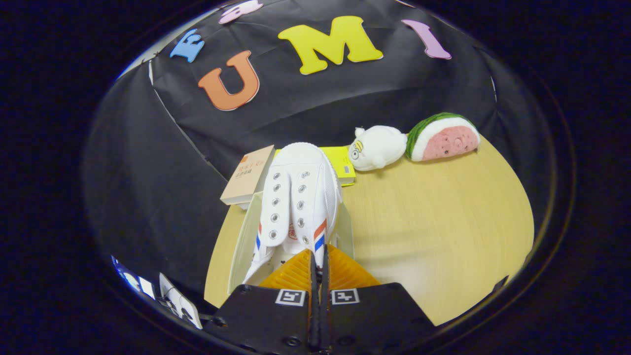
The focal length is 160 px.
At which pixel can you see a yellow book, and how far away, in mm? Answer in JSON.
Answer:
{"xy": [343, 163], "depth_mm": 484}

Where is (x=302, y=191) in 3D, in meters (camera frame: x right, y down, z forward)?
(-0.017, 0.011, 0.150)

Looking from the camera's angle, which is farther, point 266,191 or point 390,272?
point 390,272

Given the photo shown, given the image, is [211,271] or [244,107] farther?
[244,107]

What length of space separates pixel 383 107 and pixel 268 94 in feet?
1.602

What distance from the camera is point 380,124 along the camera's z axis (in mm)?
635

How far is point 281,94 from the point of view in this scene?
0.543m

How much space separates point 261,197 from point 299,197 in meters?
0.233

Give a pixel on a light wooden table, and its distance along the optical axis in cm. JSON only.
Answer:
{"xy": [434, 226], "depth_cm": 28.5}

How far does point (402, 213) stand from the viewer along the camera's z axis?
13.65 inches

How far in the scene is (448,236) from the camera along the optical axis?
24.9 cm

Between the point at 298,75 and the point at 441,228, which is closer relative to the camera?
the point at 441,228

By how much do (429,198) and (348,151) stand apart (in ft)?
1.003

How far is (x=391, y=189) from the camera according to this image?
41.2cm

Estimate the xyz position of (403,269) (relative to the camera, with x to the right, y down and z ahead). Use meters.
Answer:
(0.170, 0.207, 0.244)

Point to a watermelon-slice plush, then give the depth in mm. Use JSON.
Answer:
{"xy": [444, 136], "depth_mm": 338}

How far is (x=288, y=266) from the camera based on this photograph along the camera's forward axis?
0.105 m

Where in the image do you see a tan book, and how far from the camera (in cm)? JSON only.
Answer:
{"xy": [248, 175], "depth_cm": 47.9}

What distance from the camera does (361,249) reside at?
316 mm

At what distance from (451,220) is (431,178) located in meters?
0.164

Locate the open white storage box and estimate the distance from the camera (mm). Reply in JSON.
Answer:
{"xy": [242, 241], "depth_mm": 258}

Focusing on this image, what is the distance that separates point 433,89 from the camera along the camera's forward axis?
17.68 inches

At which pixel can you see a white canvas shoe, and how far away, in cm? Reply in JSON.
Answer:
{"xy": [299, 197], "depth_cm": 14.6}
